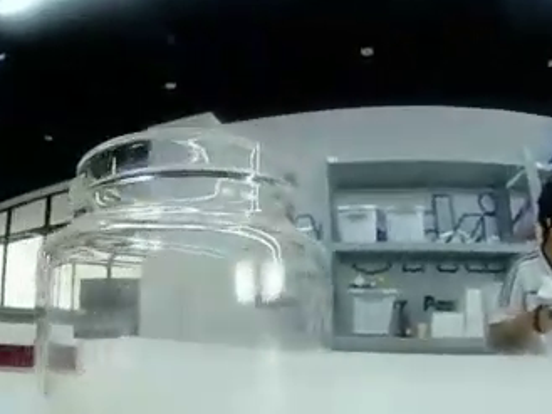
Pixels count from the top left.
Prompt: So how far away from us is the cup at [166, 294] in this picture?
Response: 73 millimetres

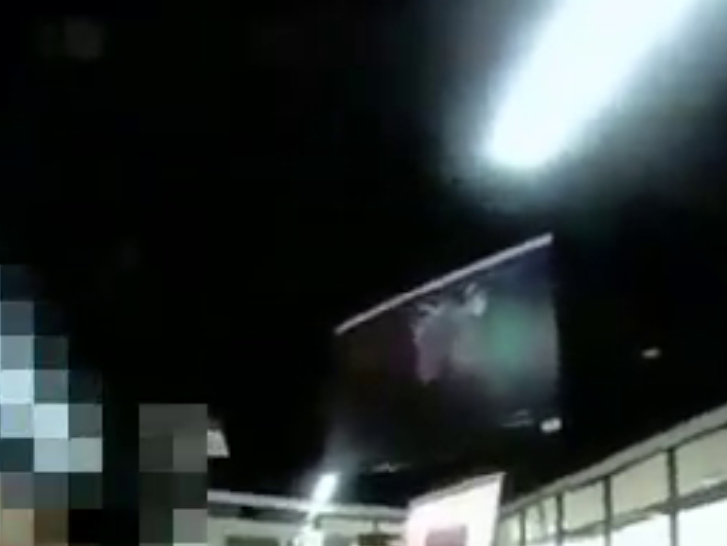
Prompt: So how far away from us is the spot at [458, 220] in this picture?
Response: 2755 millimetres

